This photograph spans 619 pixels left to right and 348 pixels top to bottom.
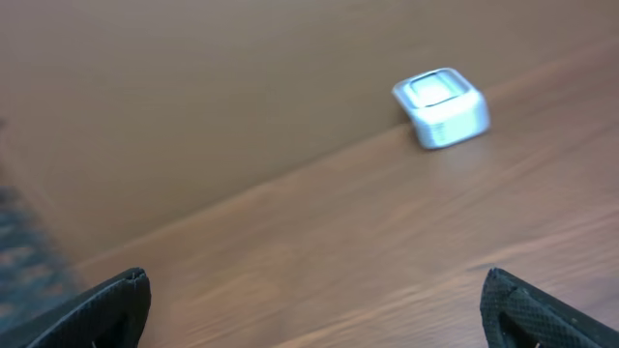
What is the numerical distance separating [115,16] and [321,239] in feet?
1.619

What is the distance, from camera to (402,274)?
0.317m

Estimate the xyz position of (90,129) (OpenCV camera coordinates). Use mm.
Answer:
(-411, -86, 581)

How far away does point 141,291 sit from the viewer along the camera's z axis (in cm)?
8.2

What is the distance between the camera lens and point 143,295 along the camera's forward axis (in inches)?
3.24

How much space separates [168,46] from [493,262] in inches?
22.52

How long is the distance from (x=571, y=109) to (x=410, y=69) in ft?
0.865

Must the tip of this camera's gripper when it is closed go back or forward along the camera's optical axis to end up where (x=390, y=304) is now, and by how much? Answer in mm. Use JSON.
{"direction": "forward", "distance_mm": 198}

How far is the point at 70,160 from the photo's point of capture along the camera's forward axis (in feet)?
1.971

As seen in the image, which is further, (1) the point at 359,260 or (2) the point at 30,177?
(2) the point at 30,177

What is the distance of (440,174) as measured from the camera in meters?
0.436

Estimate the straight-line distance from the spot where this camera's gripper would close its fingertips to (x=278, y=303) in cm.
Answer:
27.7

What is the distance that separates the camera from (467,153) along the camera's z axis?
17.93 inches

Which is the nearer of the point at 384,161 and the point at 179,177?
the point at 384,161

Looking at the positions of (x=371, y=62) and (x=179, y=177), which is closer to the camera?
(x=371, y=62)

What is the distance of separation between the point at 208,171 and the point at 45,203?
1.098 ft

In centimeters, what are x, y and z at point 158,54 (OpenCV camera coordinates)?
(-26.5, -21.0, 54.3)

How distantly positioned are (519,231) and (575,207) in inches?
2.33

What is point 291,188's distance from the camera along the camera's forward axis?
57.5 centimetres

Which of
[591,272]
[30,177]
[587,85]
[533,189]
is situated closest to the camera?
[591,272]

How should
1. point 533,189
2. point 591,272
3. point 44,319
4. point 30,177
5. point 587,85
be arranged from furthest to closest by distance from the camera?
point 30,177 → point 587,85 → point 533,189 → point 591,272 → point 44,319

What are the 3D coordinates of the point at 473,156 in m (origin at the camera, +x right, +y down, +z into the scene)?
(0.232, -0.027, 0.444)

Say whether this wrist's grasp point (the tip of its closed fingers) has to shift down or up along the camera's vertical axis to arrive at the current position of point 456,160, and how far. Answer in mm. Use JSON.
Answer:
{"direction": "up", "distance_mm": 54}

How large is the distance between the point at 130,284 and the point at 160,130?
0.581m

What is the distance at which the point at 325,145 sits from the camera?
0.643 m

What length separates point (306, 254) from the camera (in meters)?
0.401

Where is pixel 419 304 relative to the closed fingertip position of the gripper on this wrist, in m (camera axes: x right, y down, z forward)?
(0.099, 0.083, 0.187)
